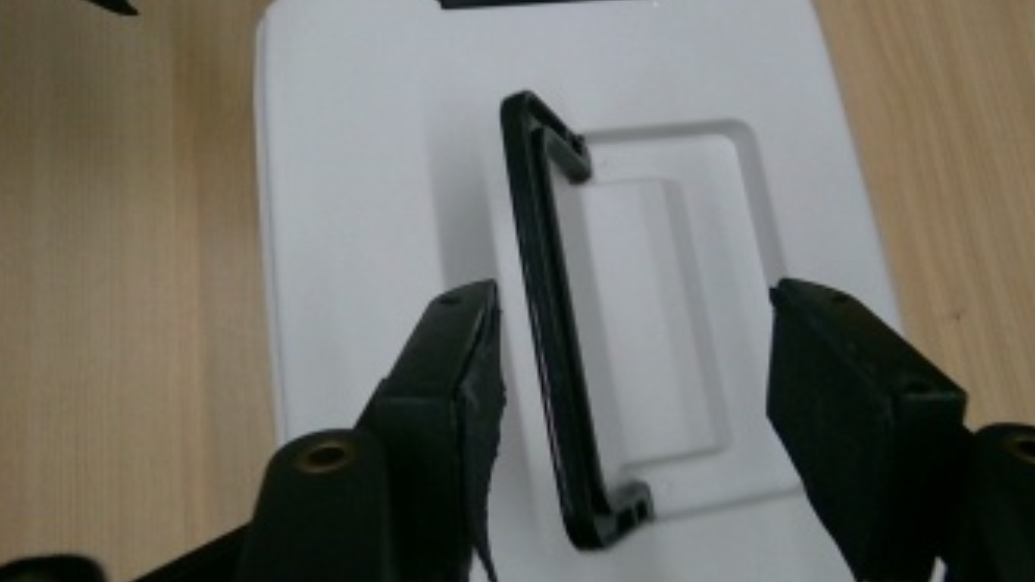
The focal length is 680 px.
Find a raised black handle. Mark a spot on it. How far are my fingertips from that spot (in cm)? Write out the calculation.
Where the fingertips would meet: pixel (634, 323), depth ≈ 11.2 cm
Raised black handle: pixel (551, 317), depth ≈ 15.6 cm
Ahead = object depth - fingertip depth = 15.6 - 11.2 = 4.4 cm
Right of the fingertips ≈ -1.5 cm
Down from the fingertips ≈ 0.1 cm
Straight-line distance = √(ahead² + right² + down²) = √(4.4² + (-1.5)² + 0.1²) = 4.6 cm
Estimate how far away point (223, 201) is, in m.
0.325
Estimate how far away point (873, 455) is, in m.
0.073
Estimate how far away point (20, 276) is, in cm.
30.7
